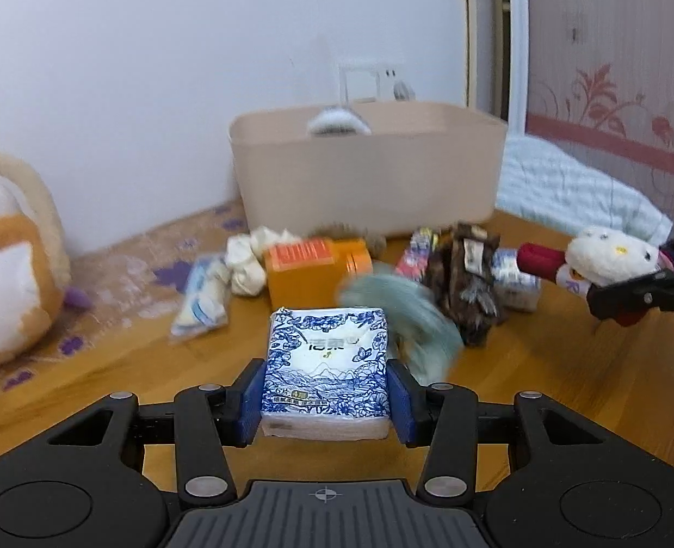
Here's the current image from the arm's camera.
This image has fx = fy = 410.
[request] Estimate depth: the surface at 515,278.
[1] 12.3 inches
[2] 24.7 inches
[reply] 1
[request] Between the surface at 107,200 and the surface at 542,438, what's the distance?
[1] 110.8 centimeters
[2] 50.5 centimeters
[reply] 2
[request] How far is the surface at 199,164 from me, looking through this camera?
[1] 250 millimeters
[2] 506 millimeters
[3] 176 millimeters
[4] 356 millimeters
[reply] 2
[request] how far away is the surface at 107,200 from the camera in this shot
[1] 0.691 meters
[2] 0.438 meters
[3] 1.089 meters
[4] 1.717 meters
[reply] 2
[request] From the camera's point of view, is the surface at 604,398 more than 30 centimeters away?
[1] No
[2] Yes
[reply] 1
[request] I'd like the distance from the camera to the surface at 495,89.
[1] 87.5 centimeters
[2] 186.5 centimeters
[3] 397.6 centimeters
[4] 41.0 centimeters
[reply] 1
